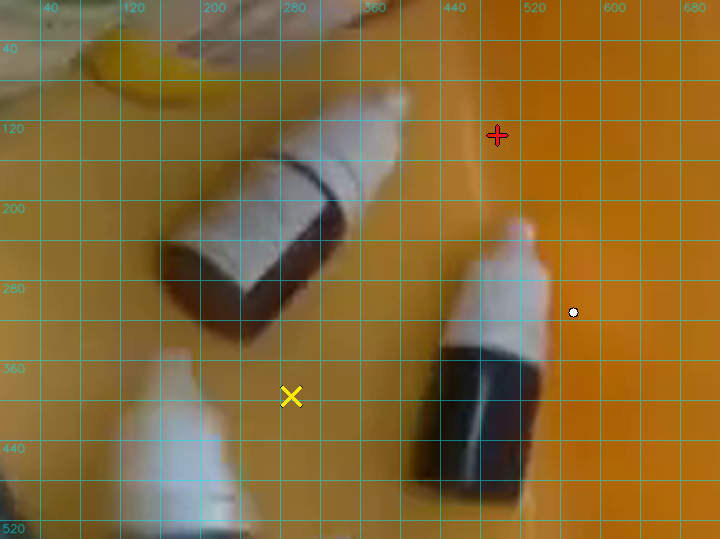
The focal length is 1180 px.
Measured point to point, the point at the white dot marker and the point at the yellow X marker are 2.0 inches apart.
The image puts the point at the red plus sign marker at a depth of 8.3 inches.
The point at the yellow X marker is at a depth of 7.5 inches.
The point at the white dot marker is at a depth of 8.0 inches.
